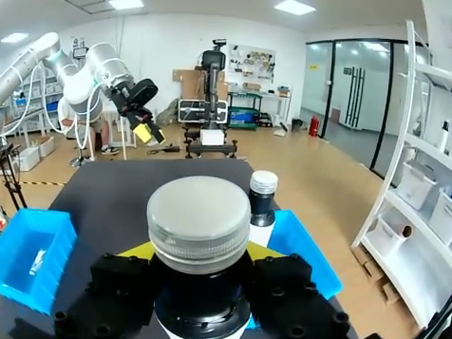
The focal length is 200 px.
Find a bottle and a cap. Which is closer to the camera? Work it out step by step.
Bottle: at (264, 181), depth ≈ 27.7 cm
Cap: at (198, 215), depth ≈ 7.4 cm
Depths: 7.4 < 27.7
Closer: cap
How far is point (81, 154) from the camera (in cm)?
238.7
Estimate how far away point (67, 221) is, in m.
0.342
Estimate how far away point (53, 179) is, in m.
1.902
